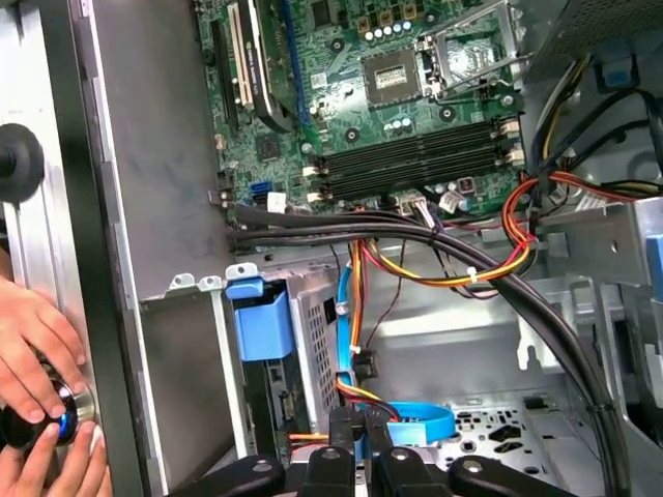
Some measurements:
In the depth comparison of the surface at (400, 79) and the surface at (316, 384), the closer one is the surface at (316, 384).
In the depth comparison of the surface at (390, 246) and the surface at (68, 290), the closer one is the surface at (390, 246).
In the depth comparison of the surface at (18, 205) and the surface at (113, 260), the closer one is the surface at (113, 260).
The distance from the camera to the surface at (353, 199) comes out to 32.7 cm.
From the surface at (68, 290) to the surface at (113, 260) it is 27.4 cm.
